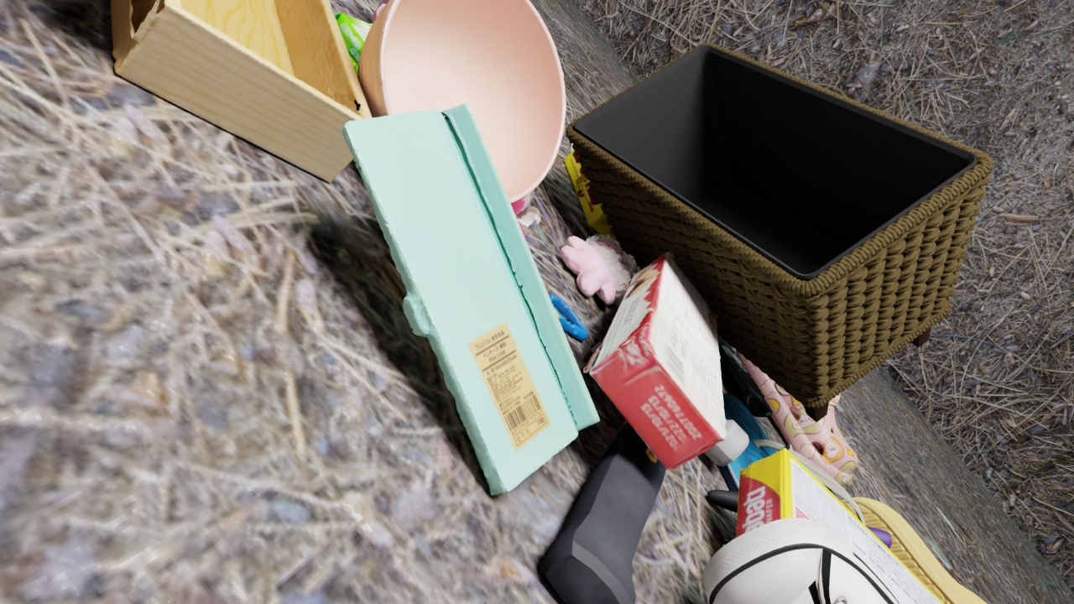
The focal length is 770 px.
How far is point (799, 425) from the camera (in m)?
0.84
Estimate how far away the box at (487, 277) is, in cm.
40.4
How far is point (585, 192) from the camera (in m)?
0.87
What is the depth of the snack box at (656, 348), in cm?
54.0
